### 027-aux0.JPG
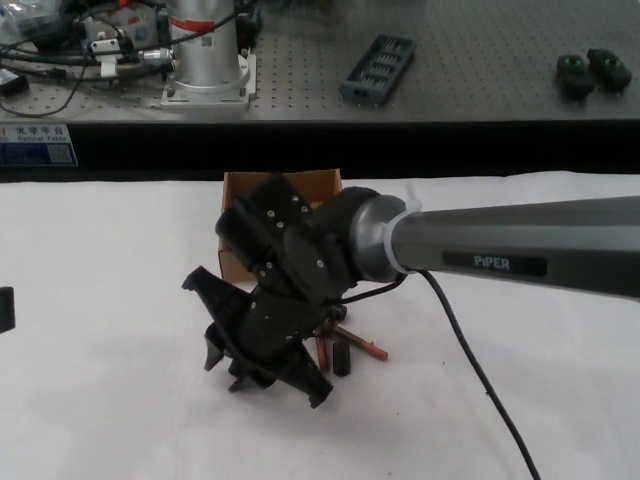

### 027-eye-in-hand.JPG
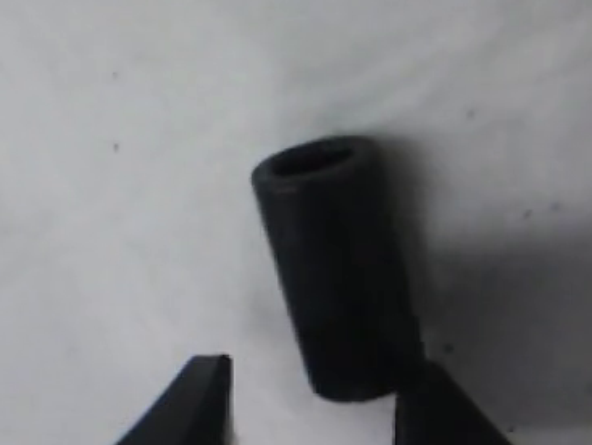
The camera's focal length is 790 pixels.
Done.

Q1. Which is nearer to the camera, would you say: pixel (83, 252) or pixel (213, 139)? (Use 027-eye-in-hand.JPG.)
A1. Pixel (213, 139)

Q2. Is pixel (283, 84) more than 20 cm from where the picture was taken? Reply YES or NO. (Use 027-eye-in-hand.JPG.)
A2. NO

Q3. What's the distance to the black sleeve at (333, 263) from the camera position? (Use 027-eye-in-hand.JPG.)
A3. 10.6 cm

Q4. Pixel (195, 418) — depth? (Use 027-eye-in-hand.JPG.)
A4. 9.5 cm

